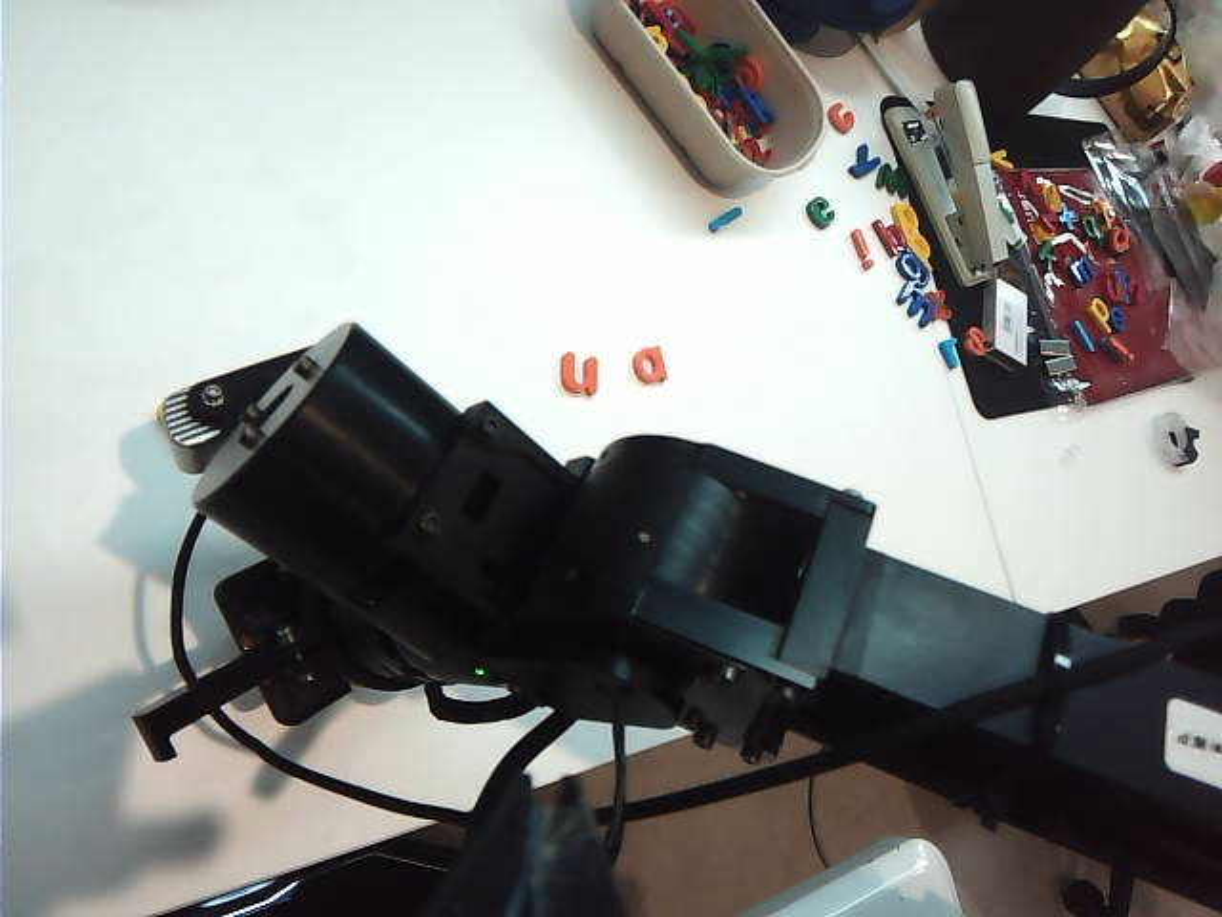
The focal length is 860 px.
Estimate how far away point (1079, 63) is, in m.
0.76
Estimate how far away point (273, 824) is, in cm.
37.9
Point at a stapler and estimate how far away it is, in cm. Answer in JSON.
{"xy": [944, 151], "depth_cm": 72.2}
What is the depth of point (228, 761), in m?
0.38
